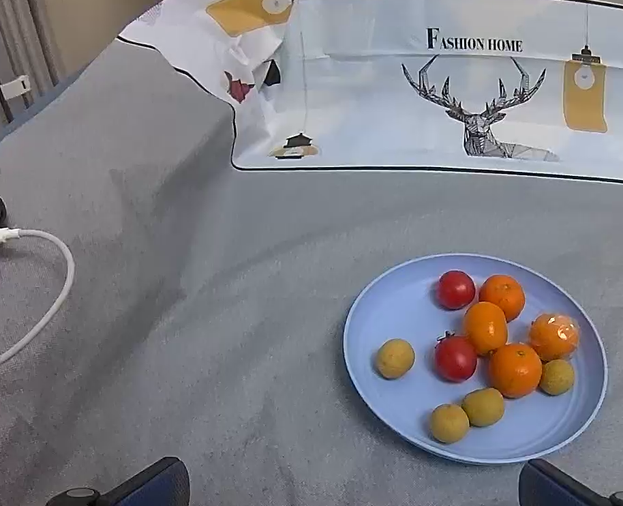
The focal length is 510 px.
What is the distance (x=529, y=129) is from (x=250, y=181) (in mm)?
363

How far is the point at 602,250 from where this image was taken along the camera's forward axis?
442mm

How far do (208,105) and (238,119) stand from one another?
0.072 m

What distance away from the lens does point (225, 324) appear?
1.318 feet

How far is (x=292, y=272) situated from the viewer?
44.6 cm

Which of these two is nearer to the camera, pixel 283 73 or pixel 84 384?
pixel 84 384

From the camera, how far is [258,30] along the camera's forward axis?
59.4cm

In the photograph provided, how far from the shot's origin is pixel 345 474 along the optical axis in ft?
0.967

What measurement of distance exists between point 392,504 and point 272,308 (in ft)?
0.628

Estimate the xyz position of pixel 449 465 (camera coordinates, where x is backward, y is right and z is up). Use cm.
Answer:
(-29.2, 8.7, -13.3)

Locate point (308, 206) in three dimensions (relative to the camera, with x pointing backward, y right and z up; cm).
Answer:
(-52.0, -0.4, 4.8)

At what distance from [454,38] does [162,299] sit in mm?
485

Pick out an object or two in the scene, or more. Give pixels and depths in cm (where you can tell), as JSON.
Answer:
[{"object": "light blue plate", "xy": [372, 362], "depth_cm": 35.6}, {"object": "printed deer-pattern cloth", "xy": [508, 96], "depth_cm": 62.6}, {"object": "white charging cable", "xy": [38, 331]}]

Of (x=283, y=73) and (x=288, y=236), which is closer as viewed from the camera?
(x=288, y=236)

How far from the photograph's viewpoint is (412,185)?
53.6cm

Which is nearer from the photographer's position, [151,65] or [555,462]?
[555,462]

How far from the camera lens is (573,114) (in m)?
0.608

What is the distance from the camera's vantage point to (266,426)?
327 mm
